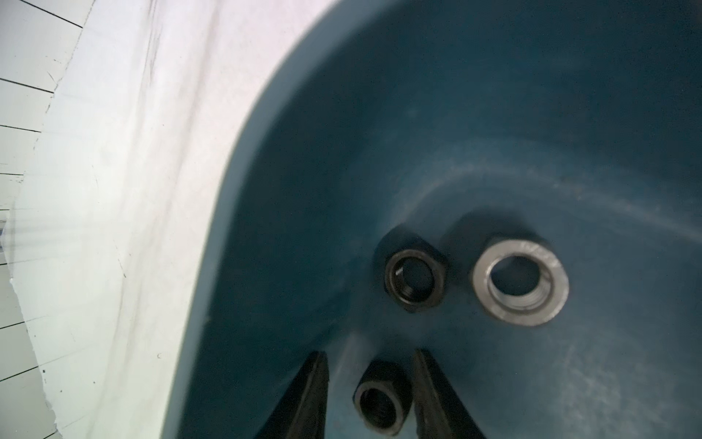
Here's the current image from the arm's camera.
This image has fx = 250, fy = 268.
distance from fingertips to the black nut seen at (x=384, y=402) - 1.8 centimetres
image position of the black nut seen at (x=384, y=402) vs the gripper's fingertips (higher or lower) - lower
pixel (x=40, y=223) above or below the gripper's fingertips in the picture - above
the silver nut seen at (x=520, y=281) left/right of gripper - right
